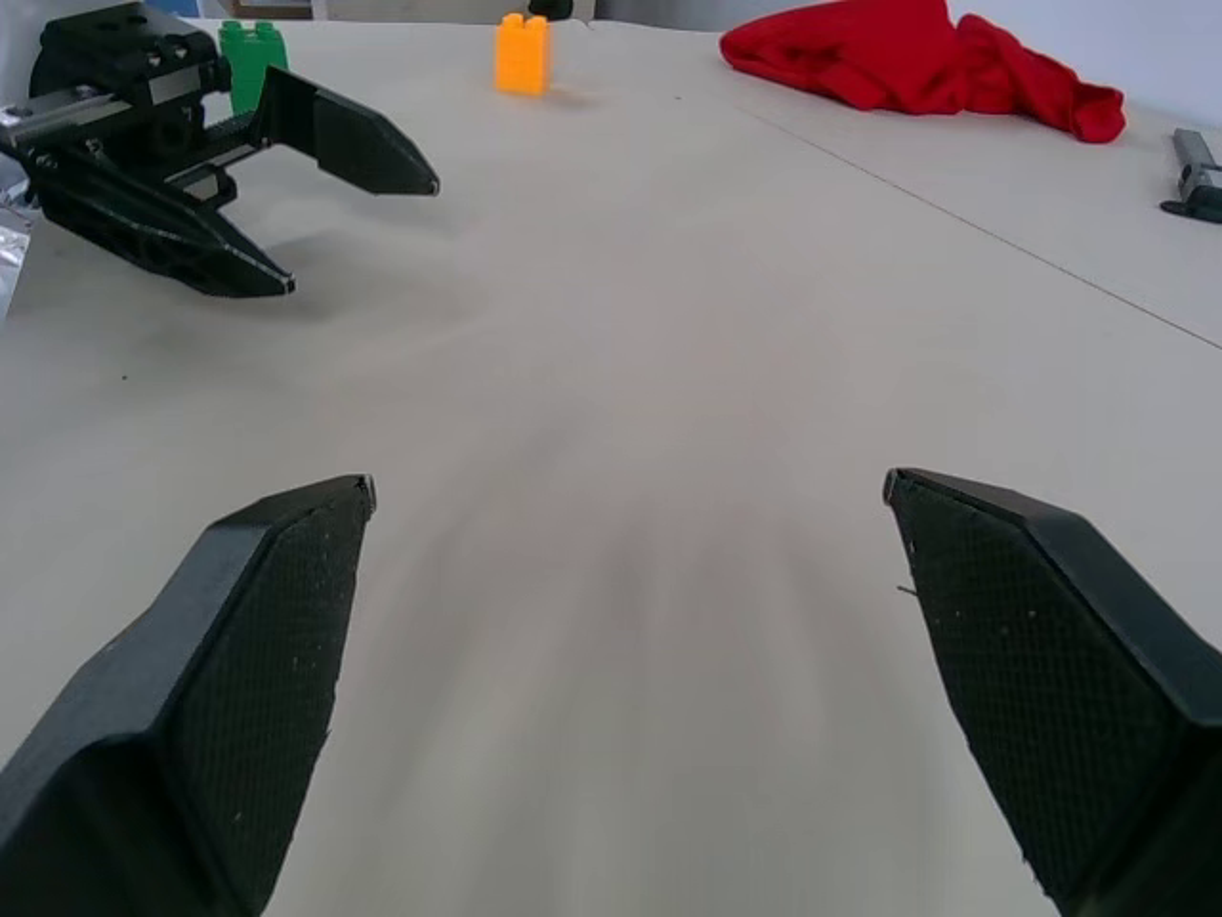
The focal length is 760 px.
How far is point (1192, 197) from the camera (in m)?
0.418
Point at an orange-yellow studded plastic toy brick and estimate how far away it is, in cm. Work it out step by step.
Position in the image: (524, 39)
Endpoints: (497, 54), (548, 54)
Size in the image = 548 - 497 = 51 px
True size: about 3.4 cm
Distance from the camera = focal length * true size / size in the image = 760 * 3.4 / 51 = 50.7 cm
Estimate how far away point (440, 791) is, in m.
0.123
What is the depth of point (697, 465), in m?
0.194
